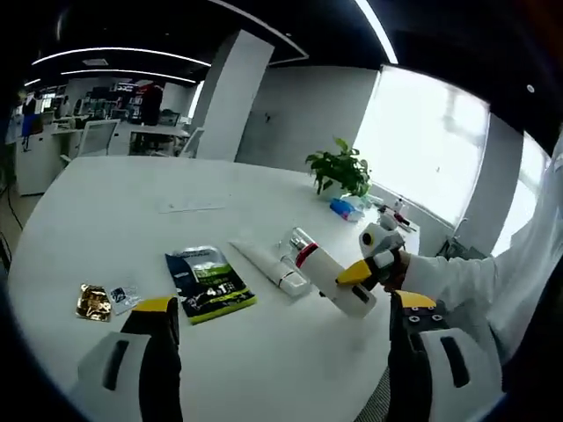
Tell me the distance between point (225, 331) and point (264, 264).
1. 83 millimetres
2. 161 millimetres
2. 161 millimetres
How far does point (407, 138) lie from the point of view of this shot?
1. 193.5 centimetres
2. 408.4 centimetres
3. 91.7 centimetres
1. 193.5 centimetres
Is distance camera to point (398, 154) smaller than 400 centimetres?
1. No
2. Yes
2. Yes
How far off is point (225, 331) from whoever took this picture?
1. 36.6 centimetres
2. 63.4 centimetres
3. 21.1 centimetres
3. 21.1 centimetres
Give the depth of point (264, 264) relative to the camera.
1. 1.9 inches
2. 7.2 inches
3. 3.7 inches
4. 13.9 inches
4. 13.9 inches
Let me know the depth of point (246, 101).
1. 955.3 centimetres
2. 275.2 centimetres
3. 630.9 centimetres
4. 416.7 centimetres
2. 275.2 centimetres
